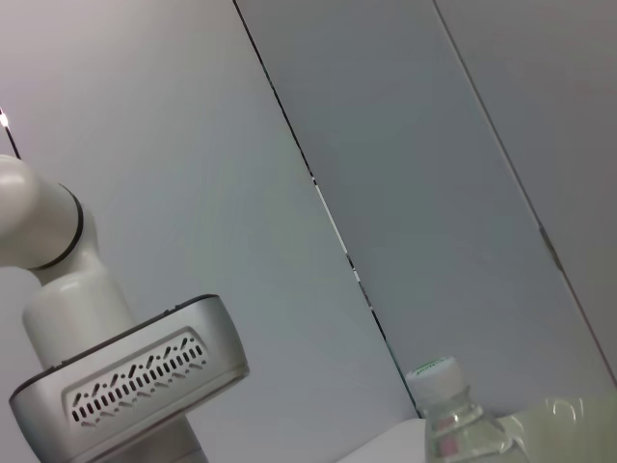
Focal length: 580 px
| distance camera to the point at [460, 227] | 69.3 centimeters. |
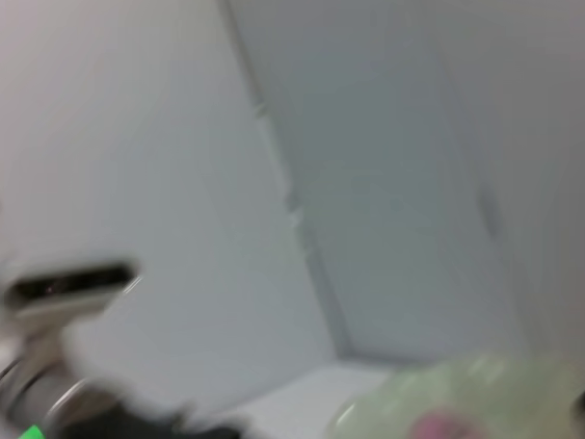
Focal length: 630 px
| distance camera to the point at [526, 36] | 53.3 centimeters. |
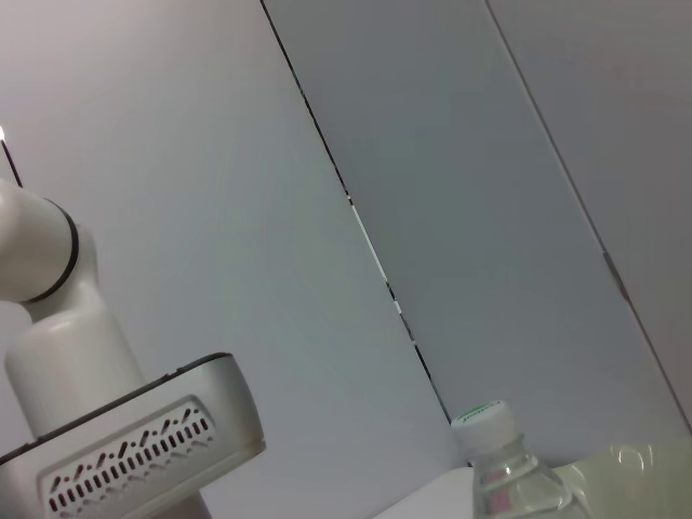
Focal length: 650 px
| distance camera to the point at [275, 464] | 83.6 centimeters. |
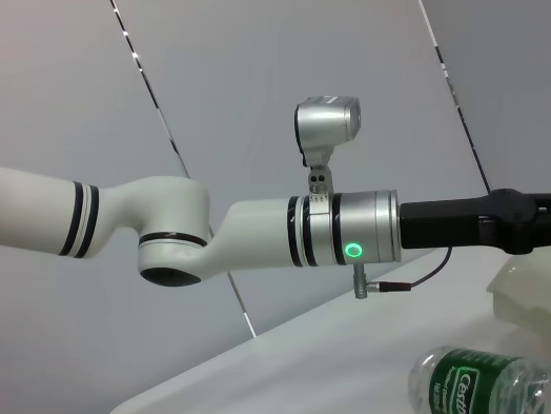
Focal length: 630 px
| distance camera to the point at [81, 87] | 81.8 centimeters. |
